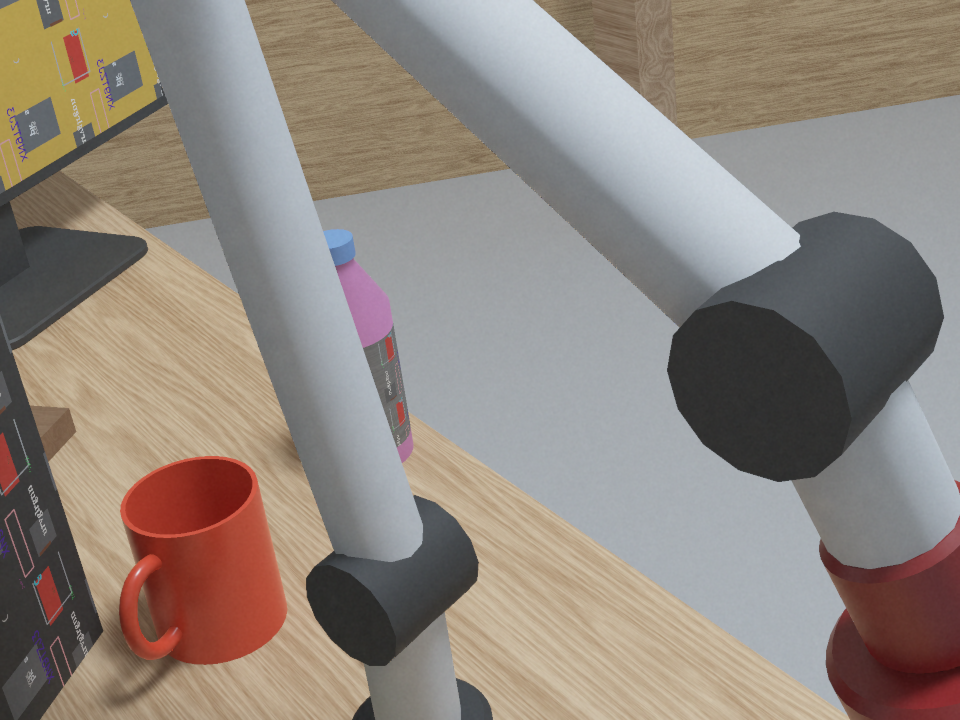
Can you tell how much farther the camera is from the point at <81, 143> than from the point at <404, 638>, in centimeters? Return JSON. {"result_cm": 72.4}
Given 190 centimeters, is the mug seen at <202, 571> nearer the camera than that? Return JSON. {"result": true}
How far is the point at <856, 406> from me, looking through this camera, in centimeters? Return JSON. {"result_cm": 38.7}
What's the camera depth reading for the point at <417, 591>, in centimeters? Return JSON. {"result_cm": 66.7}
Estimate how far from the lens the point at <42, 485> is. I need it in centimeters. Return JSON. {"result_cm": 82.0}
